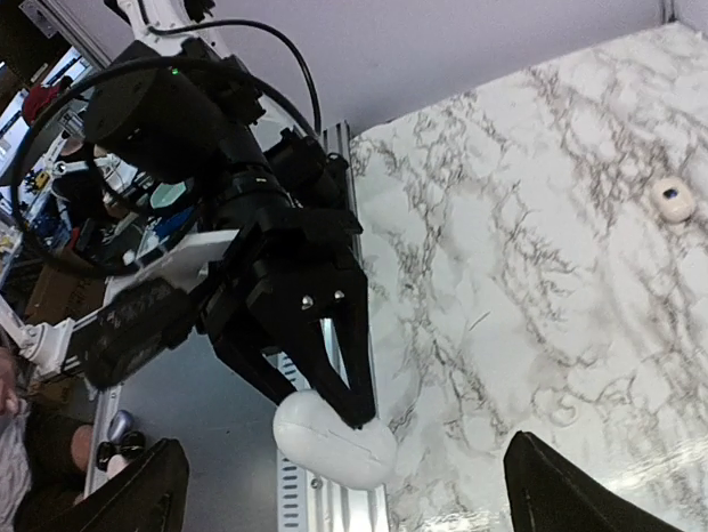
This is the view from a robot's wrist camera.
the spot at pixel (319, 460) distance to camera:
16.6 cm
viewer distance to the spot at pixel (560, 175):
43.4 cm
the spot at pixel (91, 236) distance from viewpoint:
297.0 cm
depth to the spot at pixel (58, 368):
72.7 cm
